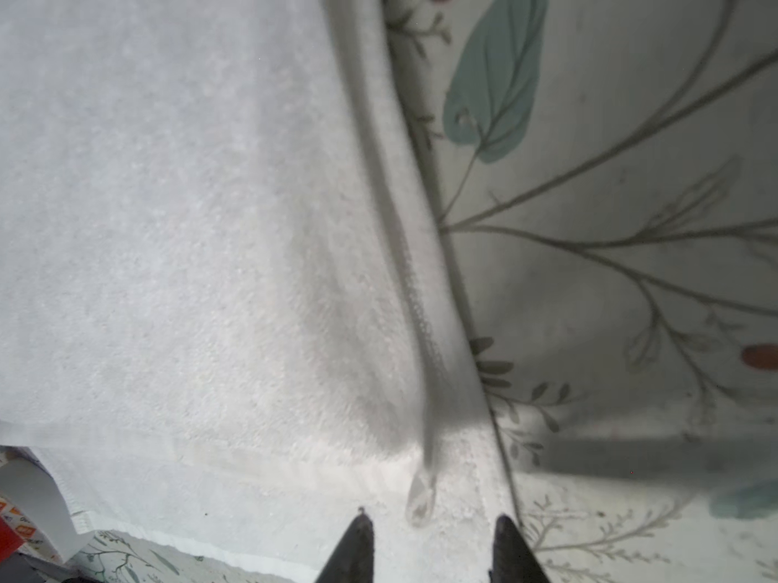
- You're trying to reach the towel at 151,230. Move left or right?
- left
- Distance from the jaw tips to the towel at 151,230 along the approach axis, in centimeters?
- 4.8 centimeters
